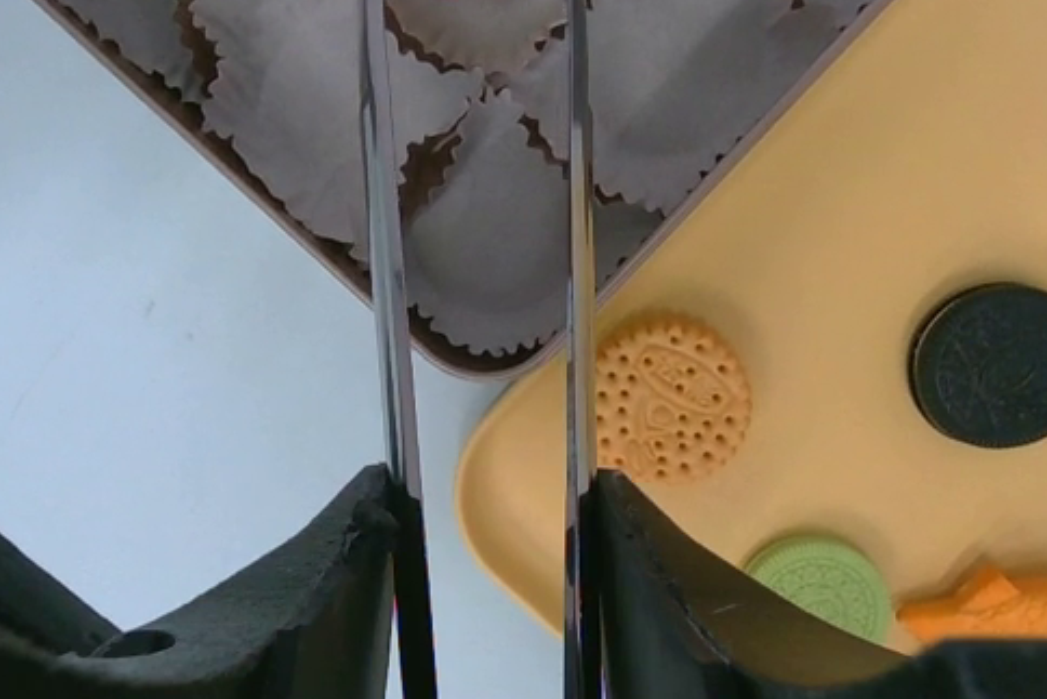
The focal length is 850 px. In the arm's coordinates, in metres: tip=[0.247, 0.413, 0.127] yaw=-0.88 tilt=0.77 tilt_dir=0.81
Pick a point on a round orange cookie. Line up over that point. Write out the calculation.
Round orange cookie: at (673, 401)
Spot straight below the gripper: (537, 399)
Gap right in the picture ≈ 0.040 m
Gap up in the picture ≈ 0.001 m
Picture right, in the arm's axes = (cos(yaw), sin(yaw)) = (cos(-0.88), sin(-0.88)) = (0.637, -0.771)
Picture up, in the arm's axes = (-sin(yaw), cos(yaw)) = (0.771, 0.637)
Move = gap right * picture right + gap up * picture up = 0.040 * (0.637, -0.771) + 0.001 * (0.771, 0.637) = (0.026, -0.030) m
New position = tip + move = (0.247, 0.413) + (0.026, -0.030) = (0.273, 0.383) m
Distance to move = sqrt(0.026^2 + (-0.030)^2) = 0.040 m
Lined up already (within 0.02 m)? 0.040 >= 0.02, so no
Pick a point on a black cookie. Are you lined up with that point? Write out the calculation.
Black cookie: at (1000, 368)
Spot straight below the gripper: (537, 399)
Gap right in the picture ≈ 0.126 m
Gap up in the picture ≈ 0.011 m
Picture right, in the arm's axes = (cos(yaw), sin(yaw)) = (cos(-0.88), sin(-0.88)) = (0.637, -0.771)
Picture up, in the arm's axes = (-sin(yaw), cos(yaw)) = (0.771, 0.637)
Move = gap right * picture right + gap up * picture up = 0.126 * (0.637, -0.771) + 0.011 * (0.771, 0.637) = (0.089, -0.090) m
New position = tip + move = (0.247, 0.413) + (0.089, -0.090) = (0.336, 0.323) m
Distance to move = sqrt(0.089^2 + (-0.090)^2) = 0.127 m
Lined up (within 0.02 m)? 0.127 >= 0.02, so no
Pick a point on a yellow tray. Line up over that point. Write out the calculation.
Yellow tray: at (996, 135)
Spot straight below the gripper: (537, 399)
Gap right in the picture ≈ 0.124 m
Gap up in the picture ≈ 0.074 m
Picture right, in the arm's axes = (cos(yaw), sin(yaw)) = (cos(-0.88), sin(-0.88)) = (0.637, -0.771)
Picture up, in the arm's axes = (-sin(yaw), cos(yaw)) = (0.771, 0.637)
Move = gap right * picture right + gap up * picture up = 0.124 * (0.637, -0.771) + 0.074 * (0.771, 0.637) = (0.136, -0.048) m
New position = tip + move = (0.247, 0.413) + (0.136, -0.048) = (0.383, 0.365) m
Distance to move = sqrt(0.136^2 + (-0.048)^2) = 0.144 m
Lined up already (within 0.02 m)? 0.144 >= 0.02, so no
